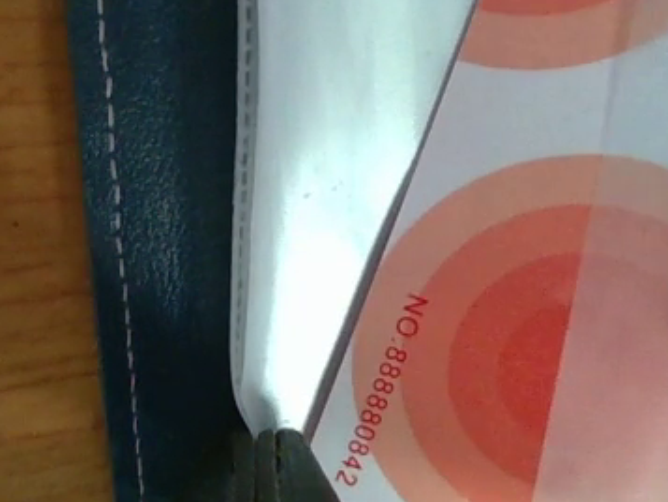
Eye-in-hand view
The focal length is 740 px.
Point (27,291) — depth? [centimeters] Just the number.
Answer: 8.2
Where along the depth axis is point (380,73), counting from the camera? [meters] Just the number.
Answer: 0.087
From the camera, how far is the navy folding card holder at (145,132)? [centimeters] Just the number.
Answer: 8.1
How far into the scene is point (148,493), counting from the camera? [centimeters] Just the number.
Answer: 9.4
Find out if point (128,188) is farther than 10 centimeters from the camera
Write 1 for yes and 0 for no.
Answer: 0
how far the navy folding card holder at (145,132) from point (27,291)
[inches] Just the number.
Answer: 0.9
